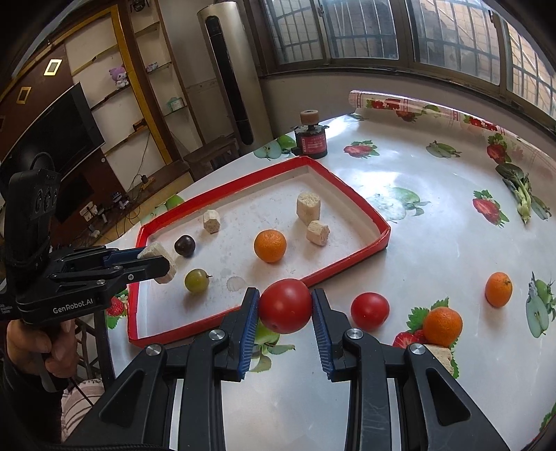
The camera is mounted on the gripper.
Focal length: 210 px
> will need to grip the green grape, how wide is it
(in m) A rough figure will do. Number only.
0.03
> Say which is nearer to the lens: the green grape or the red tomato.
red tomato
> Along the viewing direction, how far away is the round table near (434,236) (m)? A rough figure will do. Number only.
0.21
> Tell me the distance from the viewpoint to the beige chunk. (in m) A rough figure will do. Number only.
0.11
